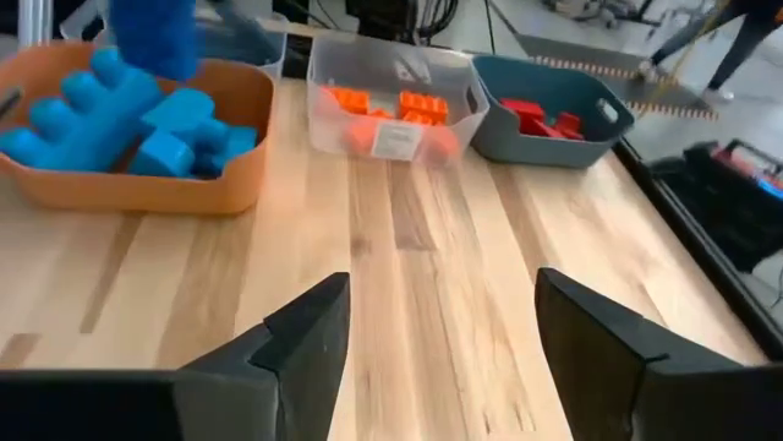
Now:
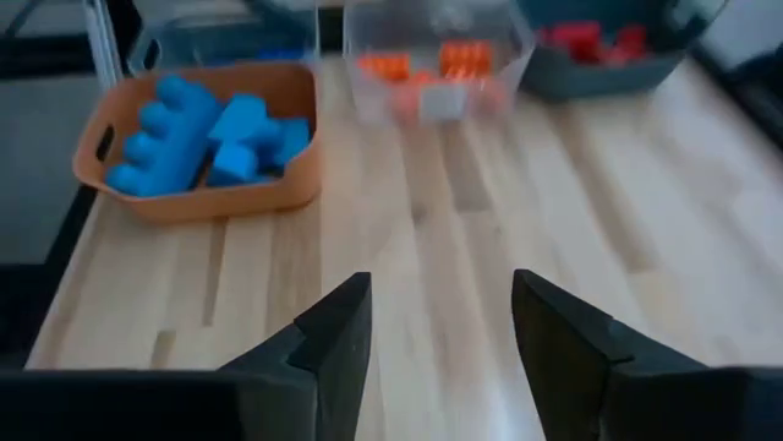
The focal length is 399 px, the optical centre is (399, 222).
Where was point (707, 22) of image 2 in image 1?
[633, 120]
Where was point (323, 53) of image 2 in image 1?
[284, 76]
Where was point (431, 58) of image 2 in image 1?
[389, 103]
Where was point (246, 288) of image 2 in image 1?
[148, 295]
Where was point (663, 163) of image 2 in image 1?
[590, 235]
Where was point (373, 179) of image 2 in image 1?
[316, 202]
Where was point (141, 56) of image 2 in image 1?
[79, 26]
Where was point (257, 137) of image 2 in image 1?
[197, 133]
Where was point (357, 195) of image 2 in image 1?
[296, 215]
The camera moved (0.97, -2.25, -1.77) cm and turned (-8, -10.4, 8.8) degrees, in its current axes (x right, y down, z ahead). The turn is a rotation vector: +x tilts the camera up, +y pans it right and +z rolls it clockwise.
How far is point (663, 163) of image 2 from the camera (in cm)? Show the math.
Same point in image 1: (590, 235)
Lens distortion: small
Without the rotation = (590, 235) rotated by (8, 10.4, -8.8) degrees = (686, 138)
Shift in y = 138 − 163 = -25 px
Pixels from centre = 138 − 222 = -84 px
Depth = (focal length × move down − pixels from centre × move ahead) / shift = (399 × (-2.25) − (-84) × (-1.77)) / (-25) = (-897.75 − 148.68) / (-25) = -1046.43 / (-25) = 41.9 cm
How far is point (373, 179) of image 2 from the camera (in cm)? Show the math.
Same point in image 1: (316, 202)
Lens distortion: small
Without the rotation = (316, 202) rotated by (8, 10.4, -8.8) degrees = (382, 154)
Shift in y = 154 − 179 = -25 px
Pixels from centre = 154 − 222 = -68 px
Depth = (focal length × move down − pixels from centre × move ahead) / shift = (399 × (-2.25) − (-68) × (-1.77)) / (-25) = (-897.75 − 120.36) / (-25) = -1018.11 / (-25) = 40.7 cm
